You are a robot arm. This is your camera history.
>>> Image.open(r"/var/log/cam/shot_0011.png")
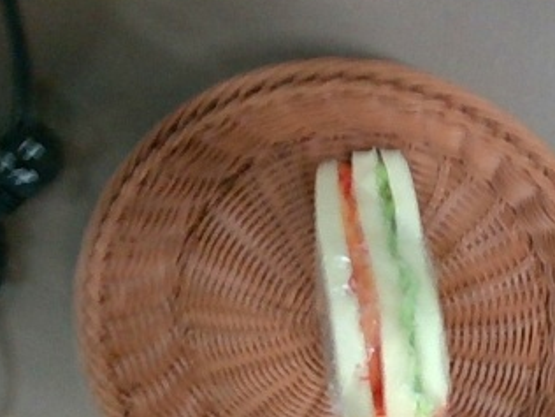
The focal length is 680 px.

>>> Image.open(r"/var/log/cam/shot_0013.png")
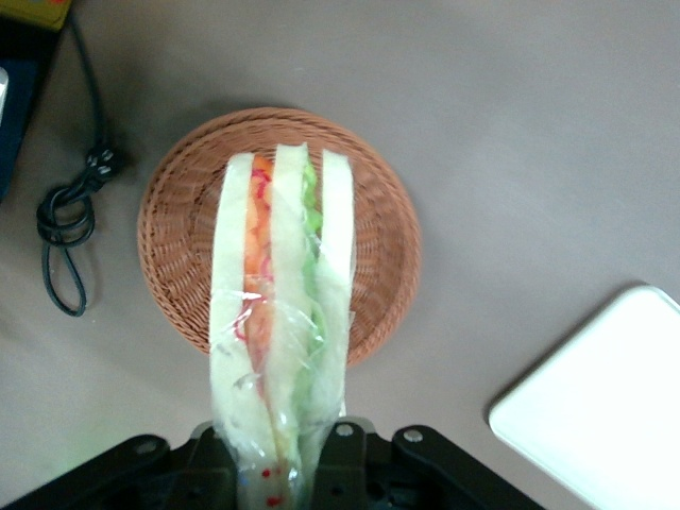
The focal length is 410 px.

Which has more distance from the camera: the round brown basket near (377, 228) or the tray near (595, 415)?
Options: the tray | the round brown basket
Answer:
the tray
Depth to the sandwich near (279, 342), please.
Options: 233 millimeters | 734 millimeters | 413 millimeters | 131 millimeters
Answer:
131 millimeters
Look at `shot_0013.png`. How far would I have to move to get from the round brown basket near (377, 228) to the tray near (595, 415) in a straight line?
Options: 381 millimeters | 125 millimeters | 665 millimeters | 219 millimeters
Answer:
381 millimeters
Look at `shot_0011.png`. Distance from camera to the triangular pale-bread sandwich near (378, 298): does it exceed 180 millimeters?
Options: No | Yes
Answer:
Yes
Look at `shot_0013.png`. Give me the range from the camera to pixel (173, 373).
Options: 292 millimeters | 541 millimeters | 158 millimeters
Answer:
541 millimeters
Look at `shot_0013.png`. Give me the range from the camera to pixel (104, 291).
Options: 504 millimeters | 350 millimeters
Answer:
504 millimeters
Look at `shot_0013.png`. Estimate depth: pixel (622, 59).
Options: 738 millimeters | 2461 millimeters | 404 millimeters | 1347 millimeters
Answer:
404 millimeters
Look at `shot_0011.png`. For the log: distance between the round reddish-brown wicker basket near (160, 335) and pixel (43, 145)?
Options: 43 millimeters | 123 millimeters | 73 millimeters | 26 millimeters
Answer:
123 millimeters
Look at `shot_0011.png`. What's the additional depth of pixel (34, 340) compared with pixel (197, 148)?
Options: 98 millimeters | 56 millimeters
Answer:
98 millimeters
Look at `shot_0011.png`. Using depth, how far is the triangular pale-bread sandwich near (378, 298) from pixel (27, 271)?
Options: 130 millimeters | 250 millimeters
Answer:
250 millimeters
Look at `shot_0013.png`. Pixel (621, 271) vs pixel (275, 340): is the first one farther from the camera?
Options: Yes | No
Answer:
Yes
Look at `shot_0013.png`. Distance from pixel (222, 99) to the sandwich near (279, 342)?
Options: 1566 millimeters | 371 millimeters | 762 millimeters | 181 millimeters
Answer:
371 millimeters
